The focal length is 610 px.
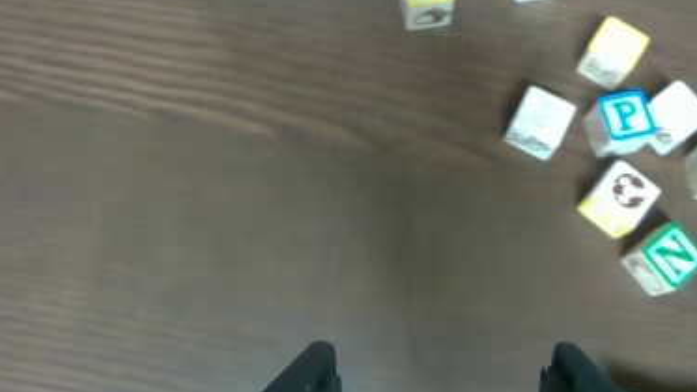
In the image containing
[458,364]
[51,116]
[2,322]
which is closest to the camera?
[458,364]

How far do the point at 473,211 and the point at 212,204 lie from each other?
155 millimetres

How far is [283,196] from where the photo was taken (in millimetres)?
372

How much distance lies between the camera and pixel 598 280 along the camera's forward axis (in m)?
0.346

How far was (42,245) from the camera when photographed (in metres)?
0.373

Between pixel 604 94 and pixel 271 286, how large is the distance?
0.793 ft

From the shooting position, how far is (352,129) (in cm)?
38.2

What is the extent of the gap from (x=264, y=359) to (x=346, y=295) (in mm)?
56

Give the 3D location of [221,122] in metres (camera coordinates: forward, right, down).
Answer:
(0.388, -0.076, -0.046)

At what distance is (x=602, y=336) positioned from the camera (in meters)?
0.337

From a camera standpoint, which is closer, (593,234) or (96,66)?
(593,234)

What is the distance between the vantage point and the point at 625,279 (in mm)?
345

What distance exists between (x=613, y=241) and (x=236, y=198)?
22.8cm

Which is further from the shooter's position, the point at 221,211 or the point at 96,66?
the point at 96,66

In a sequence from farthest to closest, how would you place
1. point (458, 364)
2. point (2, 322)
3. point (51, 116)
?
1. point (51, 116)
2. point (2, 322)
3. point (458, 364)

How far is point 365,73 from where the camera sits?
0.392m

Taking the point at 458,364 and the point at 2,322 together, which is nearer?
the point at 458,364

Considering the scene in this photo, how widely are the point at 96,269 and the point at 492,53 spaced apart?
0.896ft

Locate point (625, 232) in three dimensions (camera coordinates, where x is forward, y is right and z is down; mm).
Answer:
(336, 161, 22)

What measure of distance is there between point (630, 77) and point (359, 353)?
249 millimetres

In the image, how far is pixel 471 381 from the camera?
1.103 feet

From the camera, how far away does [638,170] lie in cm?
36.2

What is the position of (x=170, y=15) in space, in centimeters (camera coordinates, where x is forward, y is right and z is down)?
(41.1, -11.4, -11.8)
